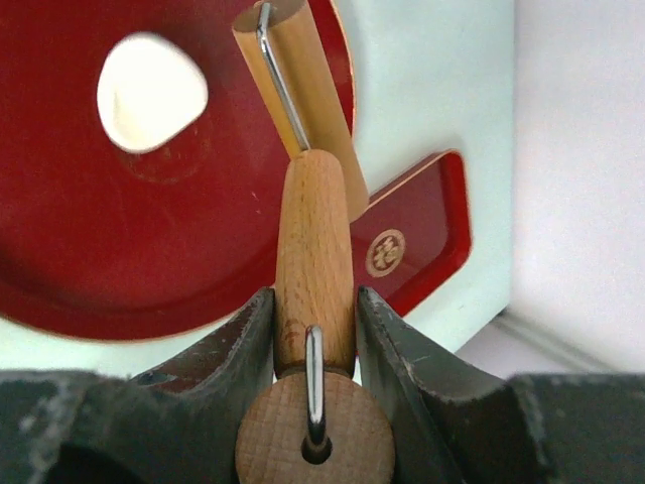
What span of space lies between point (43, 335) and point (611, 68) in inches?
21.61

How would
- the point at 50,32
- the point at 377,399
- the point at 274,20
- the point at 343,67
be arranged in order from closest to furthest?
the point at 377,399
the point at 274,20
the point at 50,32
the point at 343,67

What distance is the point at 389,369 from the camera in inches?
3.19

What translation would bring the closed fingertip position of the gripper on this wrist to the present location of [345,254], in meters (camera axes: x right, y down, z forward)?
(0.009, -0.014, -0.012)

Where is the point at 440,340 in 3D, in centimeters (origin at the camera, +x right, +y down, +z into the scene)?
(16.9, 14.1, 62.1)

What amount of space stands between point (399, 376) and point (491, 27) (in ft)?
1.578

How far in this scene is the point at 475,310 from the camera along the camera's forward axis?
647 millimetres

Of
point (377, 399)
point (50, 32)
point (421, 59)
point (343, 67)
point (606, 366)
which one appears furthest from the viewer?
point (606, 366)

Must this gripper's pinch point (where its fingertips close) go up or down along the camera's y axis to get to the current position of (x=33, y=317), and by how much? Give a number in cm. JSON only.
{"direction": "down", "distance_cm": 3.0}

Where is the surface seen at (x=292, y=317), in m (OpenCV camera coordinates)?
(-0.008, 0.020, 0.117)

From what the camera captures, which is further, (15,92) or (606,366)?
(606,366)

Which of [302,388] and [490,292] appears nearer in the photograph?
[302,388]

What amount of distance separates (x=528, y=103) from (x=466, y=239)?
0.579 ft

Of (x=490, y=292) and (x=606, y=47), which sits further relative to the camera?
(x=490, y=292)

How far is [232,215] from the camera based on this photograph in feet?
1.151

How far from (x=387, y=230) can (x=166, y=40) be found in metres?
0.279

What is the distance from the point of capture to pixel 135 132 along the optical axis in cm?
27.8

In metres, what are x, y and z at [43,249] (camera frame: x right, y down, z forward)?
(-0.181, 0.005, 0.278)

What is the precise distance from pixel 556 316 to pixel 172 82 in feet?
2.031

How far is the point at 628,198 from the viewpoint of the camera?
0.475 metres

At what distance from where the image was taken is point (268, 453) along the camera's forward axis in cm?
8.1

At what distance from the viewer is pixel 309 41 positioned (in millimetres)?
157

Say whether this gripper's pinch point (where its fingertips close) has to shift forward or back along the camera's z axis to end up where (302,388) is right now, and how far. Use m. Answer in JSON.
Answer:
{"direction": "back", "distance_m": 0.059}

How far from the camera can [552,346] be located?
2.211 ft

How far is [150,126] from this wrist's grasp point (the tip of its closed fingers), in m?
0.194

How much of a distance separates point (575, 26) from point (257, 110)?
33.9 centimetres

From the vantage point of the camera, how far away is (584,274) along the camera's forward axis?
1.884ft
